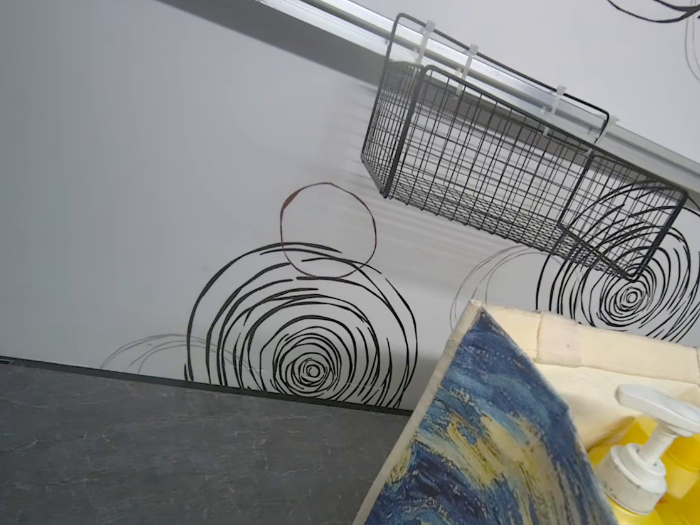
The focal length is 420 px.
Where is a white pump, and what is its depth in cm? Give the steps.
Position in the image: (632, 472)
Edges: (623, 506), (670, 396)
Apparent size = √((670 − 623)² + (506 − 396)²) = 120 px
Actual size ≈ 6.6 cm
Distance = focal length × actual size ÷ apparent size = 420 × 6.6 ÷ 120 = 23.1 cm
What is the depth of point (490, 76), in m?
0.428
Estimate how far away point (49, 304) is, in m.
0.486
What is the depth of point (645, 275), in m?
0.653
